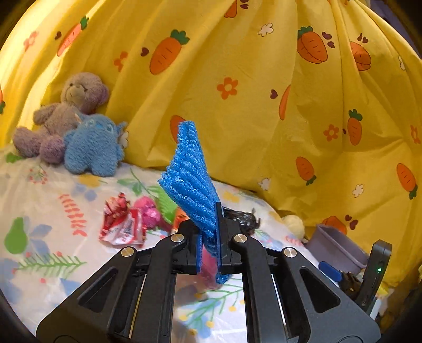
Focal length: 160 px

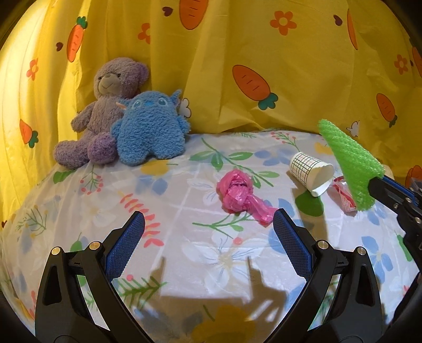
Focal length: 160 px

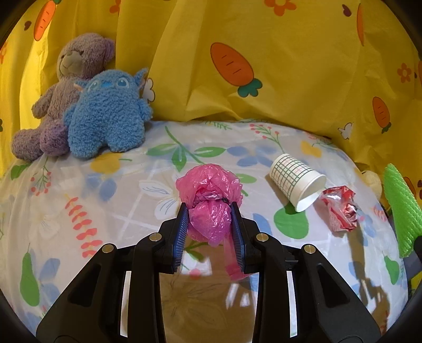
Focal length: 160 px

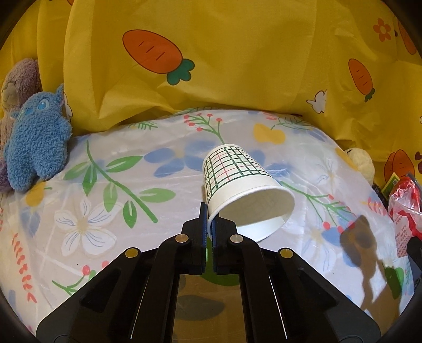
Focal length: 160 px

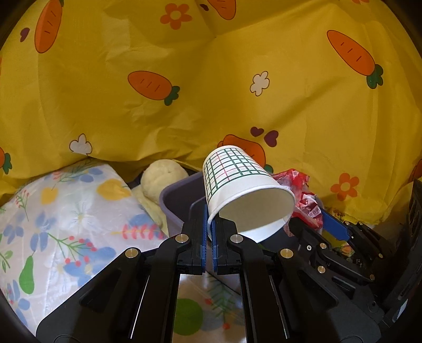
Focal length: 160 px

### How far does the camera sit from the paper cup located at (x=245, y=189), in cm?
9.4

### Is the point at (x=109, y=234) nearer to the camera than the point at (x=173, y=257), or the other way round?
point at (x=173, y=257)

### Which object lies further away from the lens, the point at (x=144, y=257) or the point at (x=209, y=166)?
point at (x=209, y=166)

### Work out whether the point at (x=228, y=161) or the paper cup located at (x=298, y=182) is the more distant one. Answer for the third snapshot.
point at (x=228, y=161)

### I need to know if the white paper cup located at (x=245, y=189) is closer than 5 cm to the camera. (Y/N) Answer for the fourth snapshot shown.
N

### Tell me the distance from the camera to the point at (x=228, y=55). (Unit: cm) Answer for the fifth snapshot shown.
38.0

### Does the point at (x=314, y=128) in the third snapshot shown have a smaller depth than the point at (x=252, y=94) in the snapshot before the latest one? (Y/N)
N

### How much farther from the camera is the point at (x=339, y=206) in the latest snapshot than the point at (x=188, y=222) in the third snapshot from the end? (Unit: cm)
21.0

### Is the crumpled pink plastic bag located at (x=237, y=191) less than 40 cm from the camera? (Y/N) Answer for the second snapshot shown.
Y

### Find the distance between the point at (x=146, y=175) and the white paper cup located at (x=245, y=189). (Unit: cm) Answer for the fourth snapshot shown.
15.2

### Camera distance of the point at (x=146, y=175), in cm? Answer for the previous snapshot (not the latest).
20.2

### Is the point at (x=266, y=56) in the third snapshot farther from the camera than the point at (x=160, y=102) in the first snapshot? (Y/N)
N

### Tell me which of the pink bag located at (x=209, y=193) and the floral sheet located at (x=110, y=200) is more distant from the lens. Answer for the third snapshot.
floral sheet

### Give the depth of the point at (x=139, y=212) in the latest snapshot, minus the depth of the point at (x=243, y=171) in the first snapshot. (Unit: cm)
-29.0

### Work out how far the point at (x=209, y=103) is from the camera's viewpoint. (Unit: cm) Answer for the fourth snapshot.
31.7

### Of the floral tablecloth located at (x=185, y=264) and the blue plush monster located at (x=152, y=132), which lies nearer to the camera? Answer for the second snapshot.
floral tablecloth

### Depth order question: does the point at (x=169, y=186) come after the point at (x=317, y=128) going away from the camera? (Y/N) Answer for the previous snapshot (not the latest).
N

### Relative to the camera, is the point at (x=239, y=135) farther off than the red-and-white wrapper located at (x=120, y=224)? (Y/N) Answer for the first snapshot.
Y

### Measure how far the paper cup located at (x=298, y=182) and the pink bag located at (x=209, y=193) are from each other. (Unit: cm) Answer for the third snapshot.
14.5

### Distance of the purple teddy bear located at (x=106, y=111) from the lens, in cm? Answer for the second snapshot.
38.7

